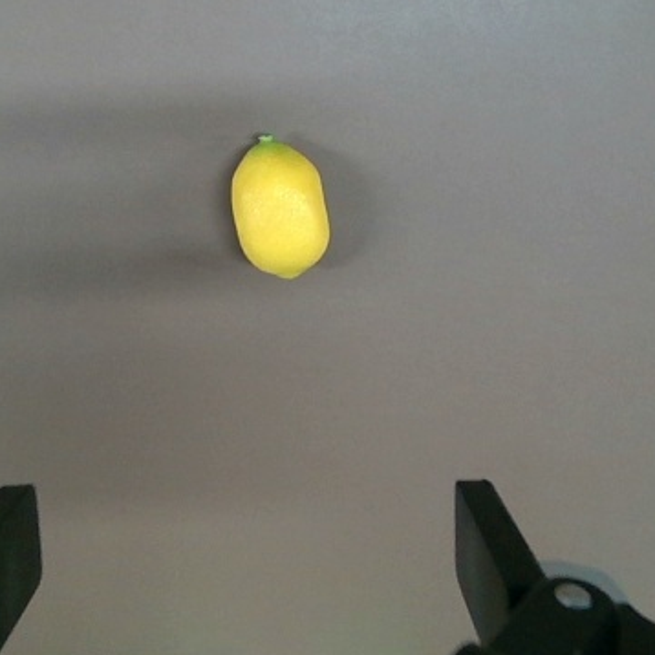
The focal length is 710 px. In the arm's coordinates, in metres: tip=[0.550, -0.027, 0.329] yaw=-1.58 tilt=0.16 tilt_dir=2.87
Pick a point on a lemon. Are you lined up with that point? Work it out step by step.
Lemon: pixel (277, 193)
Going straight down, the gripper lands at: (291, 210)
Gap right in the image: about -0.008 m
Gap up in the image: about 0.011 m
Image right, in the arm's axes = (cos(yaw), sin(yaw)) = (cos(-1.58), sin(-1.58)) = (-0.009, -1.000)
Image up, in the arm's axes = (-sin(yaw), cos(yaw)) = (1.000, -0.009)
Move = gap right * image right + gap up * image up = -0.008 * (-0.009, -1.000) + 0.011 * (1.000, -0.009) = (0.011, 0.008) m
Target = tip + move = (0.550, -0.027) + (0.011, 0.008) = (0.561, -0.019) m
Length of the move = sqrt(0.011^2 + 0.008^2) = 0.014 m
Lined up (within 0.02 m)? 0.014 < 0.02, so yes
